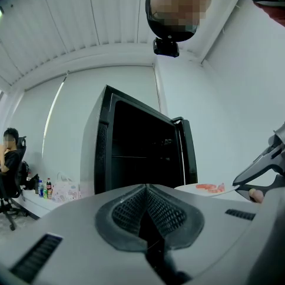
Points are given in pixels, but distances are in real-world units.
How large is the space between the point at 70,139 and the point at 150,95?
1335 millimetres

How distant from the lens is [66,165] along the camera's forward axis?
3.113 ft

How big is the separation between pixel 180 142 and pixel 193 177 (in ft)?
0.573

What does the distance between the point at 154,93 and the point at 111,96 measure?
1.275 m

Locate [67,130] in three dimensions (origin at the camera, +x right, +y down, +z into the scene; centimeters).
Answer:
(-108.3, -16.5, 106.3)

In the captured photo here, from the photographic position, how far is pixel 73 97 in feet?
3.827

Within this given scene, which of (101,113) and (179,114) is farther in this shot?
(179,114)

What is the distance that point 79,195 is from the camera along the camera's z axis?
0.770 metres

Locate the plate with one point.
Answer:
(202,191)

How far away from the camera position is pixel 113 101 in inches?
9.01

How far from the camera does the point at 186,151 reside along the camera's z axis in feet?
1.229

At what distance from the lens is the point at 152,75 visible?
140.3cm

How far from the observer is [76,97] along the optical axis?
1.171 meters

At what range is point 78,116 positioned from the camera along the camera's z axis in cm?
111.9

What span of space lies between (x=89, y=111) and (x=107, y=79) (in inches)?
26.68

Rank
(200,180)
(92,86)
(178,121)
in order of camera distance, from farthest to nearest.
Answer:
(92,86), (200,180), (178,121)

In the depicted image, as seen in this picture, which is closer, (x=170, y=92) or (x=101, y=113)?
(x=101, y=113)

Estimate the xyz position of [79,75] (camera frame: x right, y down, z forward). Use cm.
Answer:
(-124.3, -130.7, 127.0)
